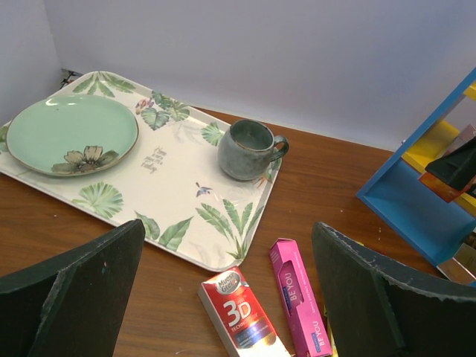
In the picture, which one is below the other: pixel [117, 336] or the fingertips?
Pixel [117, 336] appears below the fingertips in the picture.
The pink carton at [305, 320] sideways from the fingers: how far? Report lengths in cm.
About 9.1 cm to the right.
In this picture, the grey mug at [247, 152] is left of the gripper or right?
Right, that's it.
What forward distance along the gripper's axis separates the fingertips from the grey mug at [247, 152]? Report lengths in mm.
268 mm along the approach axis.
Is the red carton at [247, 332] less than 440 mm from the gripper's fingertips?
Yes.
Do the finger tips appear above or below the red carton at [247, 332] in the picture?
In the picture, the finger tips are above the red carton at [247, 332].
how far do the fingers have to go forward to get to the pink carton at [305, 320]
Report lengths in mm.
About 35 mm along the axis.
